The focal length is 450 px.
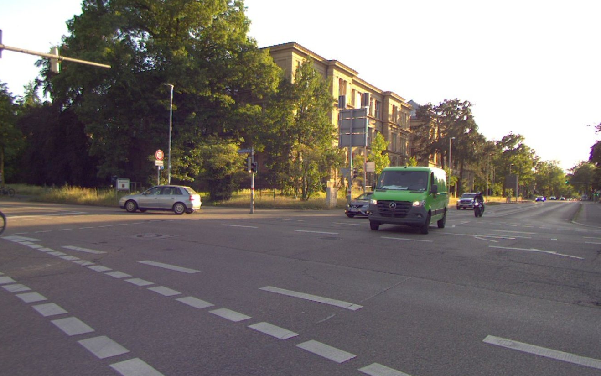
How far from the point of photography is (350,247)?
10.7 meters

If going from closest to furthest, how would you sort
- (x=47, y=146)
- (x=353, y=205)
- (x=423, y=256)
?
(x=423, y=256) < (x=353, y=205) < (x=47, y=146)

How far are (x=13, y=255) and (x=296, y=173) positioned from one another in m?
31.5

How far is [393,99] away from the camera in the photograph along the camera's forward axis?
75117mm

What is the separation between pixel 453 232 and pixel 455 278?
7.90 metres

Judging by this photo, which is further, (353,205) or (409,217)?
(353,205)

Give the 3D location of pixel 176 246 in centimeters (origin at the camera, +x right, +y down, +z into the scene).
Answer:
(-279, 126, 983)

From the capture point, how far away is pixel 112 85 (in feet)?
120

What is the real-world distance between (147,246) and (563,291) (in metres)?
7.77

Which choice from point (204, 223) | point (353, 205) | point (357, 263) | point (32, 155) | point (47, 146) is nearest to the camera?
point (357, 263)

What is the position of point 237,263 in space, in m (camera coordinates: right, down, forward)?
(-1.16, 1.33, 8.11)

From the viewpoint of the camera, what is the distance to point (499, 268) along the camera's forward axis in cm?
883

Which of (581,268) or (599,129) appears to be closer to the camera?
(581,268)

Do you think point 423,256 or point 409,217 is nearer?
point 423,256

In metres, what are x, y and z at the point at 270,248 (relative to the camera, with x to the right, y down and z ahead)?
(-0.70, 1.32, 10.14)

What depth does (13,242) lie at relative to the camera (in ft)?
31.5

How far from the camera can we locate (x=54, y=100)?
4959 centimetres

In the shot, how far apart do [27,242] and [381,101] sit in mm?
67220

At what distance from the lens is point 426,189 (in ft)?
52.8

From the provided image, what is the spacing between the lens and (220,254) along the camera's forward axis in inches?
350

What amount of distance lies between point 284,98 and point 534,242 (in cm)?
3027

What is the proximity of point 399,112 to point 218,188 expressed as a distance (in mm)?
56101

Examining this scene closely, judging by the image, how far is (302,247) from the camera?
1038 cm
